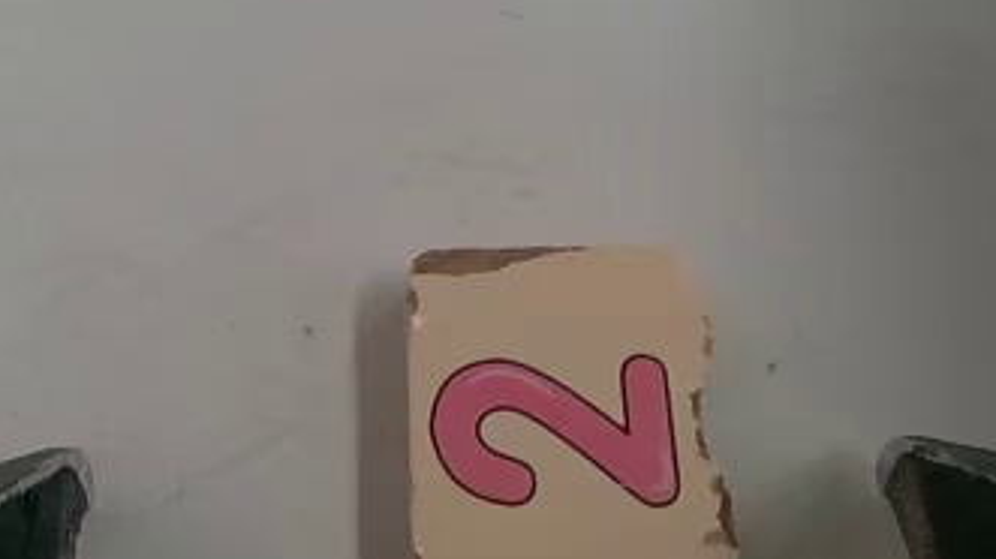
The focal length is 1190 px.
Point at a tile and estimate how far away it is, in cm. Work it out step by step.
Pixel: (570, 491)
Edges: (410, 438), (702, 438)
Span in the image = 702 − 410 = 292 px
True span ≈ 2.5 cm
Depth = focal length × true span ÷ span in the image = 1190 × 2.5 ÷ 292 = 10.2 cm
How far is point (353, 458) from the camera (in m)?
0.105
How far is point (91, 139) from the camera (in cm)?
11.9
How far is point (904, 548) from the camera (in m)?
0.104
